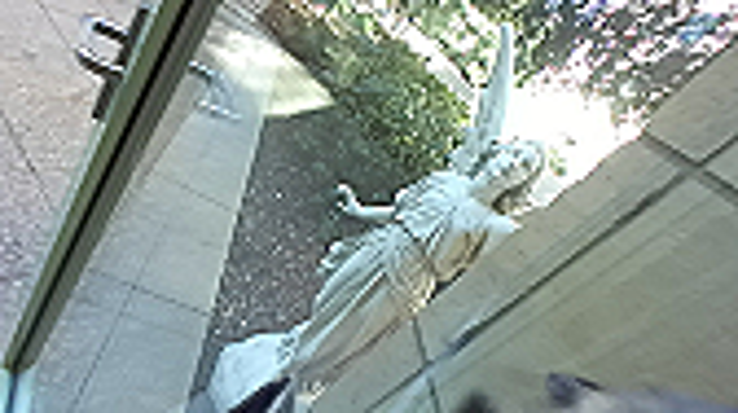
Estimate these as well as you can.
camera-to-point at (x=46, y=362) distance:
1095 millimetres
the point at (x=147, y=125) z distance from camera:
667 millimetres
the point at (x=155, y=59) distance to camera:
572 millimetres
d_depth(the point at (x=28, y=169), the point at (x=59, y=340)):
408 millimetres
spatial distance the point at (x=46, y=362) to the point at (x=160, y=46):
1038 millimetres
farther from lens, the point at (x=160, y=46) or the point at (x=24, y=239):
the point at (x=24, y=239)
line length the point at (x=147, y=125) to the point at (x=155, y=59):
138 millimetres
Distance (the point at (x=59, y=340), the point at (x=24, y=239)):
433 millimetres
